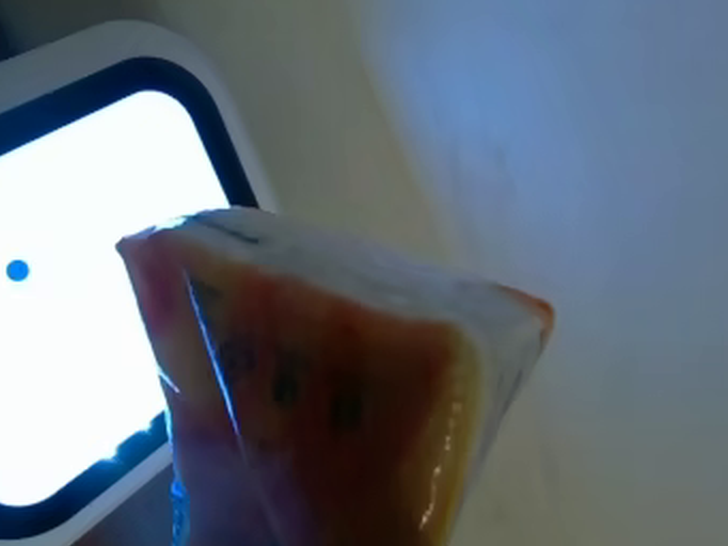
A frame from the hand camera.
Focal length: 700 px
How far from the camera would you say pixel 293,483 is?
7.7 cm
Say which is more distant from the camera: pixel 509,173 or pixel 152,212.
Pixel 509,173
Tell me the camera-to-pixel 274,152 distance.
20.4 cm
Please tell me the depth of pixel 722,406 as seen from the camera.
19.5 cm
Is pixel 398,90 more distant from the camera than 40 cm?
No
